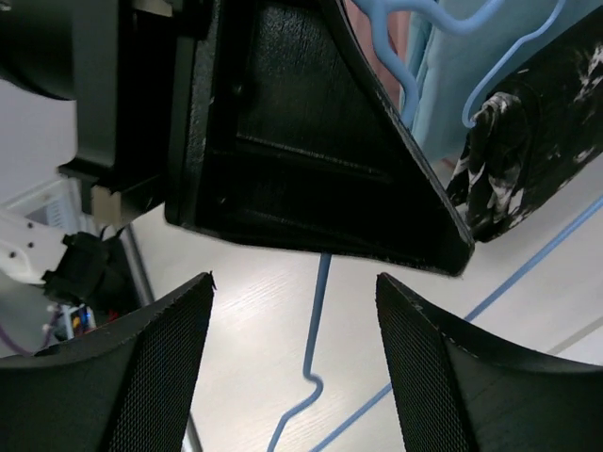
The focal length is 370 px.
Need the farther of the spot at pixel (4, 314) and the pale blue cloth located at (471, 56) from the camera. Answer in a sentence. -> Out of the spot at pixel (4, 314) and the pale blue cloth located at (471, 56), the one further from the camera is the spot at pixel (4, 314).
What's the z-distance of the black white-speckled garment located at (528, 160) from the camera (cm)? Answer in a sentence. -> The depth at the black white-speckled garment located at (528, 160) is 28.9 cm.
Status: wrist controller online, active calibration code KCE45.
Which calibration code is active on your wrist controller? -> The active calibration code is KCE45.
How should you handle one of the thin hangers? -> Grip it gently on a straight section and lift it slowly so that it doesn't bend or snag on anything nearby.
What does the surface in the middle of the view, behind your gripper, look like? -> It is a plain, pale, whitish surface.
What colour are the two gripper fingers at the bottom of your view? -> They are black.
